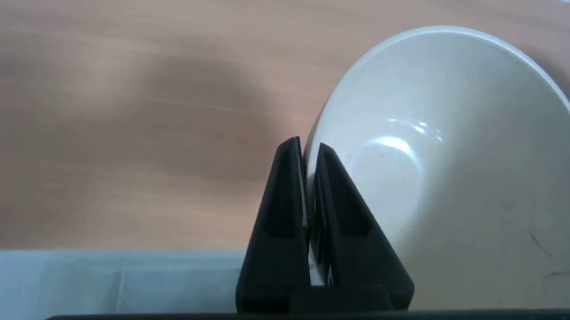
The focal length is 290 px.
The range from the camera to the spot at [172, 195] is 0.23 m.
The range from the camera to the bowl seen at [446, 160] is 0.17 m.
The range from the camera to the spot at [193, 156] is 0.25 m.
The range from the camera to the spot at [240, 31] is 0.33 m.
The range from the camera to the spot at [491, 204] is 0.16 m.
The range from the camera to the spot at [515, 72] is 0.13 m.
